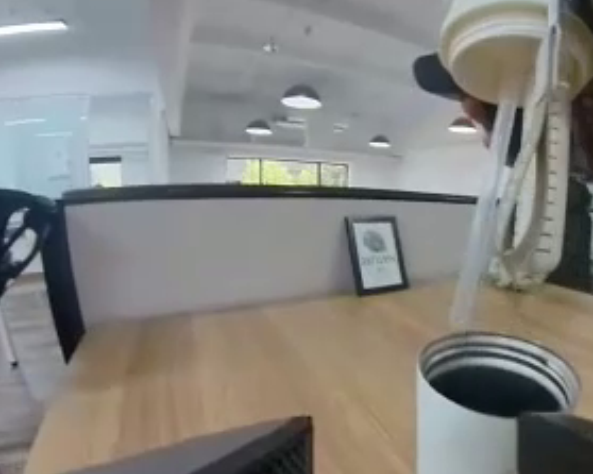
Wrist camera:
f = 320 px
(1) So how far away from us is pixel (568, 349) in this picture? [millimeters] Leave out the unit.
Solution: 404
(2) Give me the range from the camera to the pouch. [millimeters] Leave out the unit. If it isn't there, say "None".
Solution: None
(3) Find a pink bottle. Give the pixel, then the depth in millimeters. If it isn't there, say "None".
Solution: None
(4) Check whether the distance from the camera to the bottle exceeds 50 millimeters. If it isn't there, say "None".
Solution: Yes.
